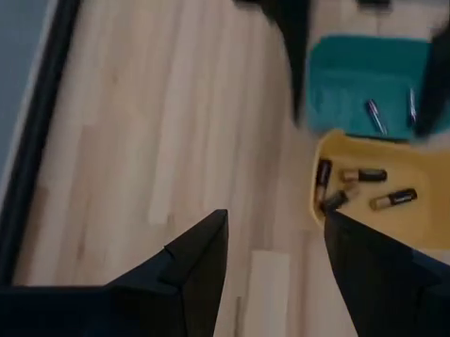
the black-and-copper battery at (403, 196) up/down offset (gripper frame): down: 3 in
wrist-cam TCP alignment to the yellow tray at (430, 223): right: 7 in, then down: 4 in
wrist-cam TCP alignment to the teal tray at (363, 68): right: 5 in, then up: 2 in
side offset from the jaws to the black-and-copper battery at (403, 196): right: 6 in
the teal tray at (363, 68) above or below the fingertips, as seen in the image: above
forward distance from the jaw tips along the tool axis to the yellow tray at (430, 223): 7 in
